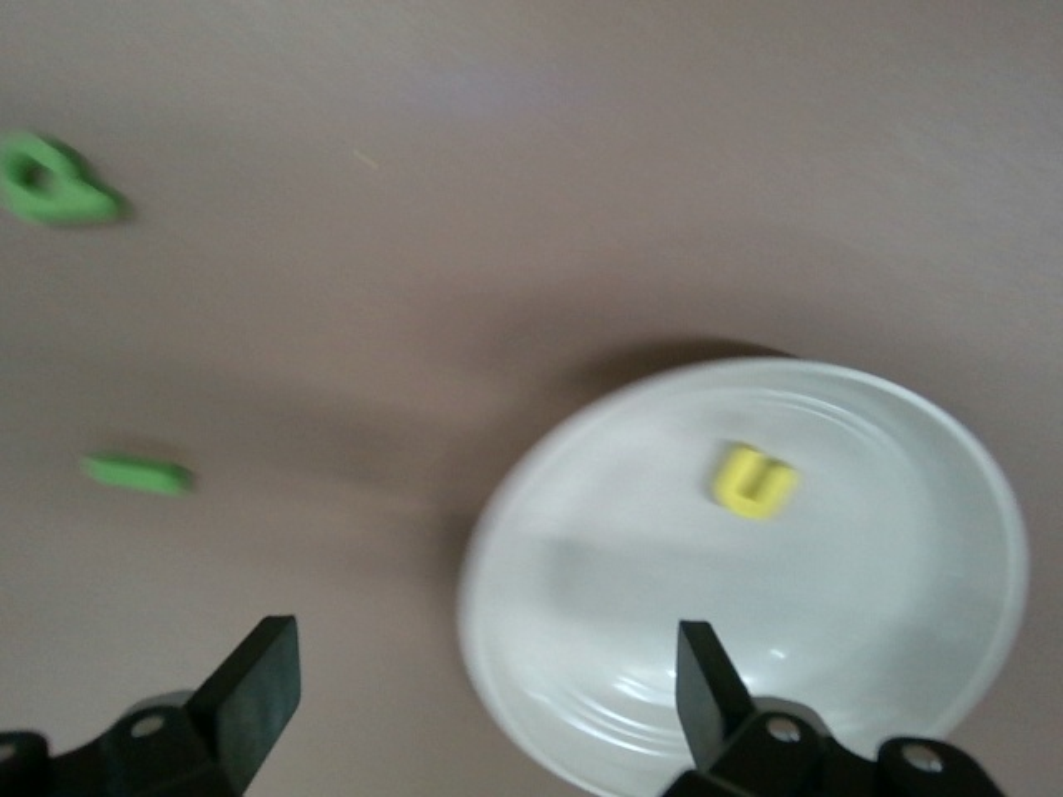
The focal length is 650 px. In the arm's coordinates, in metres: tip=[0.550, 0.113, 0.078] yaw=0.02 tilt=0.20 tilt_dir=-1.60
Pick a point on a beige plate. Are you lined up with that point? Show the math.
Beige plate: pixel (565, 664)
Where the gripper would land: (503, 524)
Offset right in the image ≈ 0.021 m
Offset up in the image ≈ -0.075 m
Image right, in the arm's axes = (cos(yaw), sin(yaw)) = (cos(0.02), sin(0.02)) = (1.000, 0.020)
Image up, in the arm's axes = (-sin(yaw), cos(yaw)) = (-0.020, 1.000)
Move = offset right * image right + offset up * image up = 0.021 * (1.000, 0.020) + (-0.075) * (-0.020, 1.000) = (0.023, -0.075) m
New position = tip + move = (0.550, 0.113) + (0.023, -0.075) = (0.573, 0.038) m
Length of the move = sqrt(0.023^2 + (-0.075)^2) = 0.078 m
Lined up (within 0.02 m)? 0.078 >= 0.02, so no
